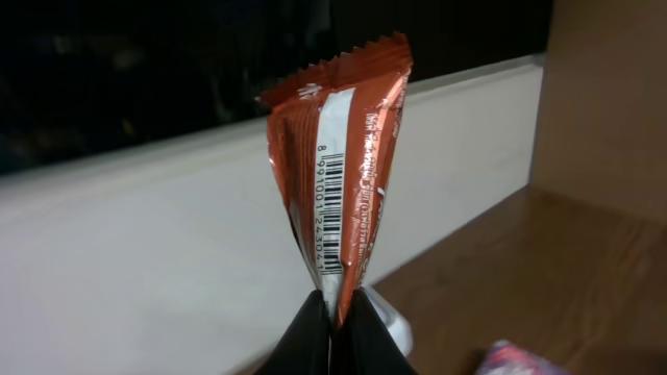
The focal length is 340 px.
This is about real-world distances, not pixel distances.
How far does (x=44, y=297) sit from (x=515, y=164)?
1043mm

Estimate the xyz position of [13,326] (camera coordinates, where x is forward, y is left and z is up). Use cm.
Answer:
(35.9, 34.6, -14.8)

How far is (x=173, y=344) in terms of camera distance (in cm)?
47.6

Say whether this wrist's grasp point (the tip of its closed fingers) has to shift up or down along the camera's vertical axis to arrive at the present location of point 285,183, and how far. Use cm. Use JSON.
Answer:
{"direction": "up", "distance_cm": 3.5}

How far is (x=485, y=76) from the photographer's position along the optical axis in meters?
0.773

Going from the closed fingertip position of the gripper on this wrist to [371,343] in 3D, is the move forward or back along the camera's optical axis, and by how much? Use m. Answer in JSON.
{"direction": "back", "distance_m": 0.031}

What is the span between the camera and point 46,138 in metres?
0.340

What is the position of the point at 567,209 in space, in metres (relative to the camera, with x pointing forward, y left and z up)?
(0.920, -0.631, -0.060)

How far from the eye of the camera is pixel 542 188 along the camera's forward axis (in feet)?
3.354

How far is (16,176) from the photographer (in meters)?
0.330

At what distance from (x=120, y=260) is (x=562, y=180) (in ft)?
3.552

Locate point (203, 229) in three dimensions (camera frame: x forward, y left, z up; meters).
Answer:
(0.457, 0.180, -0.056)

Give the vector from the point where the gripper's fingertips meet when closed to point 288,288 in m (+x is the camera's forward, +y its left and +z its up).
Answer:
(0.480, 0.082, -0.136)

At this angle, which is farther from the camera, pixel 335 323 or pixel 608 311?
pixel 608 311

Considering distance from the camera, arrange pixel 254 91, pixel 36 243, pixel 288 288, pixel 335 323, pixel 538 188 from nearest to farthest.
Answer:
pixel 335 323
pixel 36 243
pixel 254 91
pixel 288 288
pixel 538 188

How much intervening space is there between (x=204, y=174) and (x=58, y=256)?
178mm

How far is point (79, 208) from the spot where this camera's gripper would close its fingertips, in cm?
39.1

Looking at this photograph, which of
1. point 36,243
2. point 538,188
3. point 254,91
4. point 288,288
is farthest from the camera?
point 538,188

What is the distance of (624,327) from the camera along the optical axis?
57.0 cm

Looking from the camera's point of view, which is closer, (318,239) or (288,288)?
(318,239)

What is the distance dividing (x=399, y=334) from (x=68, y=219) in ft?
1.529

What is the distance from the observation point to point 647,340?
546 mm

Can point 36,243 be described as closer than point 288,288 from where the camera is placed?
Yes

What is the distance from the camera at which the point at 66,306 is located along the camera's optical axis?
384mm

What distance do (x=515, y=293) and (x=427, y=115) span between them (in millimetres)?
391

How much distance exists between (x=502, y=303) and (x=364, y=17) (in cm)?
56.8

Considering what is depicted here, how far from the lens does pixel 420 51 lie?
2.042 feet
